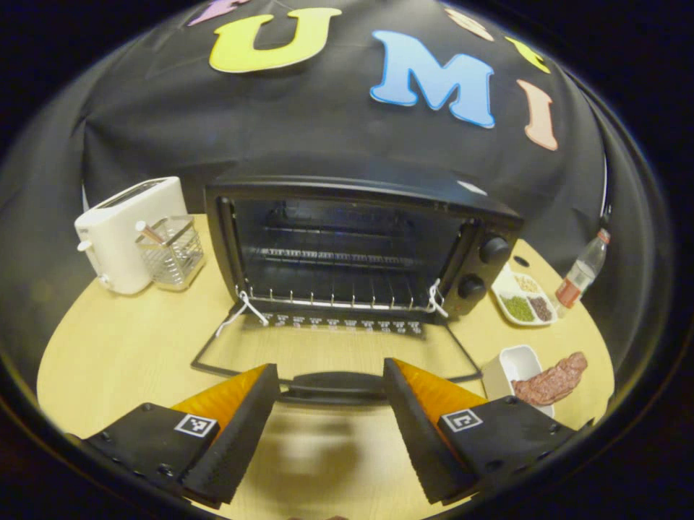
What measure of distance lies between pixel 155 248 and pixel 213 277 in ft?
0.439

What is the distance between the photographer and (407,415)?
8.6cm

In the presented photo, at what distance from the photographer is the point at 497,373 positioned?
0.709ft

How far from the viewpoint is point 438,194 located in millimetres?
207

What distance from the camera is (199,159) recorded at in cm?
45.3

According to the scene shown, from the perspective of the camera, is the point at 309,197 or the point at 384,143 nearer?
the point at 309,197

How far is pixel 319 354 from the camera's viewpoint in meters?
0.265

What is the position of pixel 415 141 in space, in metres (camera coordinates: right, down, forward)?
(0.174, -0.327, 0.479)

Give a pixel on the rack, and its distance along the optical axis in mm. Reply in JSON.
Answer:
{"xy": [337, 296], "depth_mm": 310}

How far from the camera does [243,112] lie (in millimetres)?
396

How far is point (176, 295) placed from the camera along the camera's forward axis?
0.308 m

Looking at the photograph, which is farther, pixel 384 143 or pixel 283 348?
pixel 384 143

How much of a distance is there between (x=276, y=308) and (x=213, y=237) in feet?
0.457

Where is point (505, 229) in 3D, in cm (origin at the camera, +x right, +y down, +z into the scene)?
(17.8, -3.9, 21.2)

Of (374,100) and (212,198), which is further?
(374,100)

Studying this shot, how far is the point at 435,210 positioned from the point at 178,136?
63.0 cm

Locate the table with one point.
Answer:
(128, 347)

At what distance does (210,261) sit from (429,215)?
396 millimetres

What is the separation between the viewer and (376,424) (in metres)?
0.189
